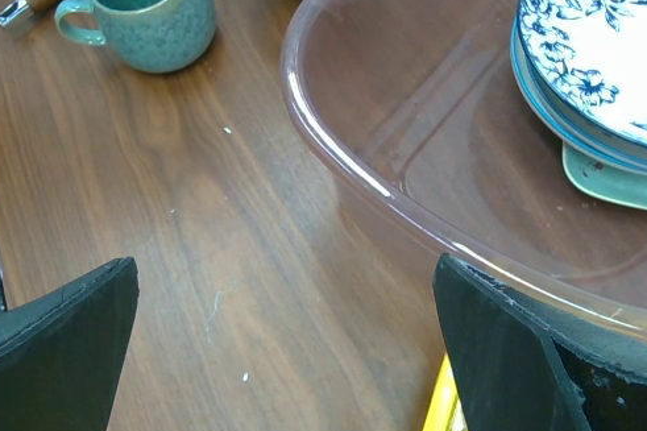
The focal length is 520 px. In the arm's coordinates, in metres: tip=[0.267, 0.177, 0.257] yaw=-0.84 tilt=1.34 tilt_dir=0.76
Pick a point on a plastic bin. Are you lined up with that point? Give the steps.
Plastic bin: at (405, 99)
Spot straight below the gripper: (327, 383)
Offset right in the picture ≈ 0.075 m
Offset up in the picture ≈ 0.239 m
Picture right, in the arm's axes = (cos(yaw), sin(yaw)) = (cos(-0.84), sin(-0.84)) = (0.667, -0.745)
Picture up, in the arm's axes = (-sin(yaw), cos(yaw)) = (0.745, 0.667)
Move = offset right × picture right + offset up × picture up = 0.075 × (0.667, -0.745) + 0.239 × (0.745, 0.667) = (0.228, 0.104) m
New position = tip + move = (0.267, 0.177) + (0.228, 0.104) = (0.495, 0.281) m
Length of the move = √(0.228² + 0.104²) = 0.251 m
Lined up (within 0.02 m)? 0.251 ≥ 0.02, so no
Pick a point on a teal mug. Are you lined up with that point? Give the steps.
Teal mug: at (156, 9)
Spot straight below the gripper: (327, 383)
Offset right in the picture ≈ -0.130 m
Offset up in the picture ≈ 0.284 m
Picture right, in the arm's axes = (cos(yaw), sin(yaw)) = (cos(-0.84), sin(-0.84)) = (0.667, -0.745)
Picture up, in the arm's axes = (-sin(yaw), cos(yaw)) = (0.745, 0.667)
Move = offset right × picture right + offset up × picture up = -0.130 × (0.667, -0.745) + 0.284 × (0.745, 0.667) = (0.125, 0.286) m
New position = tip + move = (0.267, 0.177) + (0.125, 0.286) = (0.392, 0.463) m
Length of the move = √(0.125² + 0.286²) = 0.312 m
Lined up (within 0.02 m)? 0.312 ≥ 0.02, so no
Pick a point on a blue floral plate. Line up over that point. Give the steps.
Blue floral plate: at (610, 5)
Spot straight below the gripper: (327, 383)
Offset right in the picture ≈ 0.225 m
Offset up in the picture ≈ 0.259 m
Picture right, in the arm's axes = (cos(yaw), sin(yaw)) = (cos(-0.84), sin(-0.84)) = (0.667, -0.745)
Picture up, in the arm's axes = (-sin(yaw), cos(yaw)) = (0.745, 0.667)
Move = offset right × picture right + offset up × picture up = 0.225 × (0.667, -0.745) + 0.259 × (0.745, 0.667) = (0.343, 0.005) m
New position = tip + move = (0.267, 0.177) + (0.343, 0.005) = (0.610, 0.182) m
Length of the move = √(0.343² + 0.005²) = 0.343 m
Lined up before moving (within 0.02 m)? 0.343 ≥ 0.02, so no
